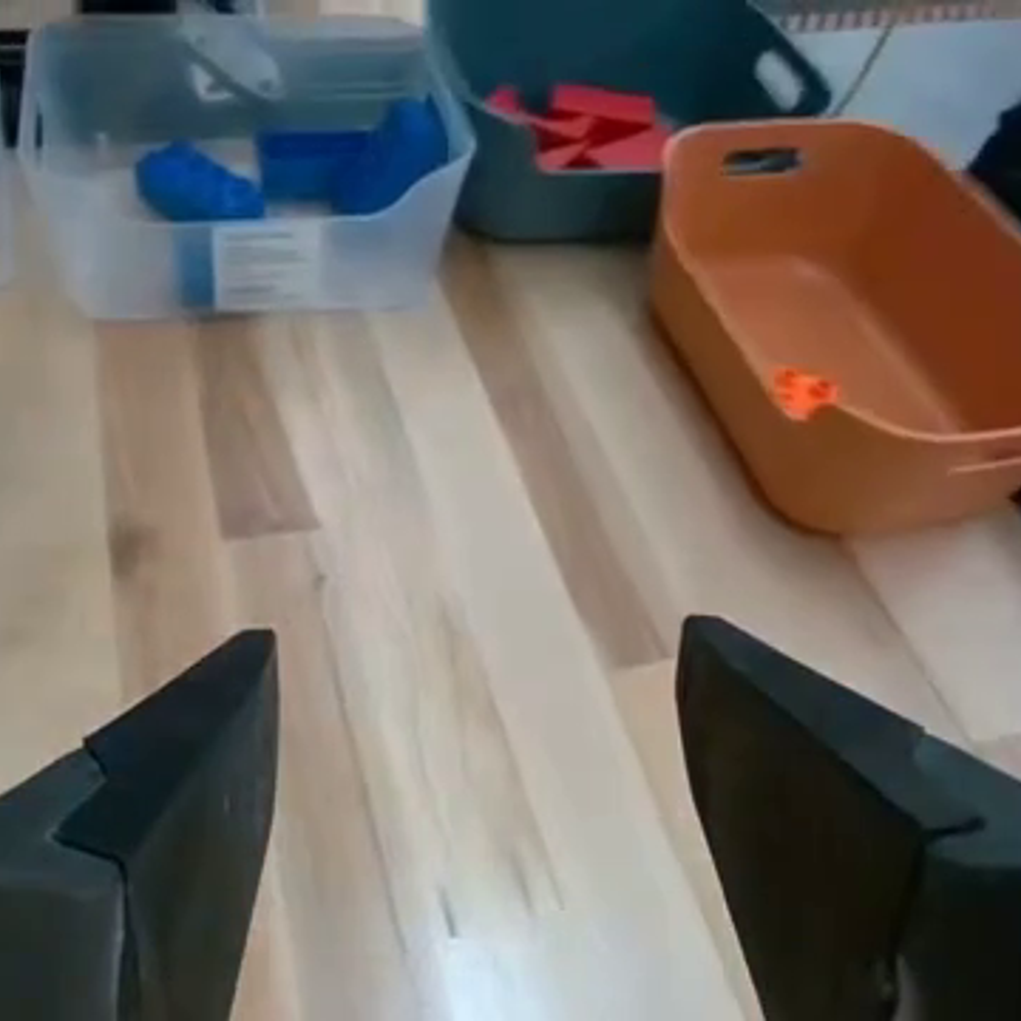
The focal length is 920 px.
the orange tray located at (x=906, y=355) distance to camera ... 46.8 centimeters
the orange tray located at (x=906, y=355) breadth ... 16.1 centimeters
